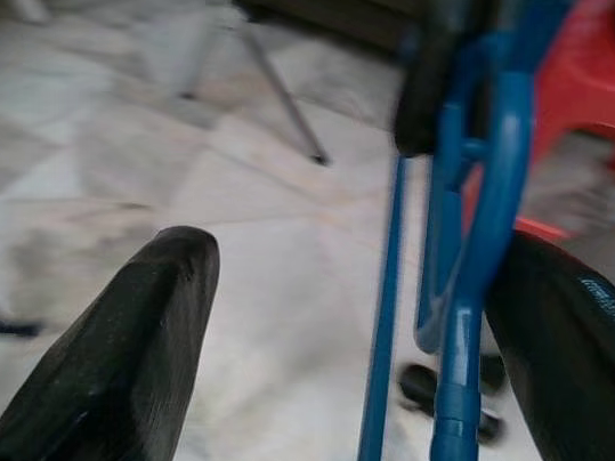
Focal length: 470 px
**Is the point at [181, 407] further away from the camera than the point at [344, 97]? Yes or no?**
no

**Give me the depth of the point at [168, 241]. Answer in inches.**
3.4

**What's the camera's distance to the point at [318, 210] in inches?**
37.7

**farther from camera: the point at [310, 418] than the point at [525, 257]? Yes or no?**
yes

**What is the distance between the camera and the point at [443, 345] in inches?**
3.5

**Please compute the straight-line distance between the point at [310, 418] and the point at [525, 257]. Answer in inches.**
30.3

